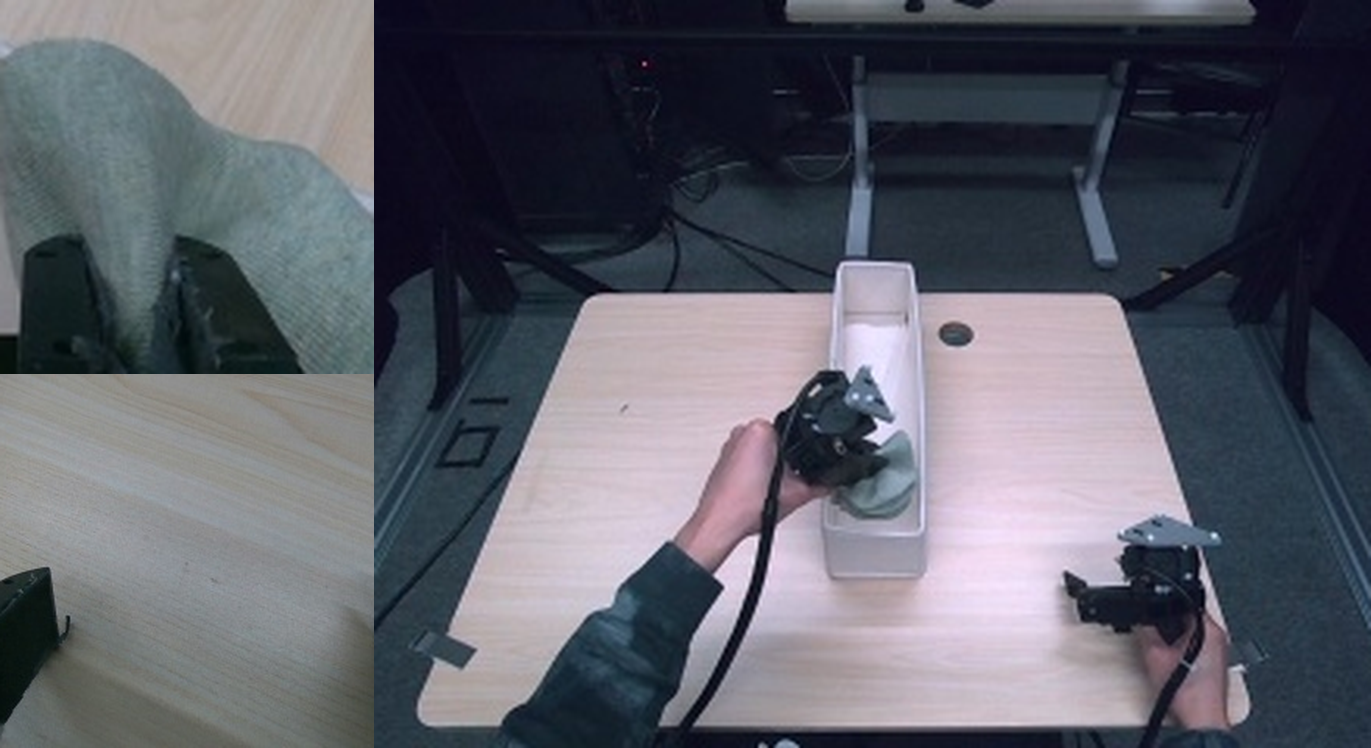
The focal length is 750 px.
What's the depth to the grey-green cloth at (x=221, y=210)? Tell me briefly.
Looks like 0.138 meters.
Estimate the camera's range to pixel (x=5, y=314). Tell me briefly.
0.235 meters or so.
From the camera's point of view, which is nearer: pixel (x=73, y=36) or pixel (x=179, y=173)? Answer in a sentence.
The nearer one is pixel (x=179, y=173).
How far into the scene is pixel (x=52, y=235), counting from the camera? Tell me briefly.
Roughly 0.127 meters from the viewpoint.
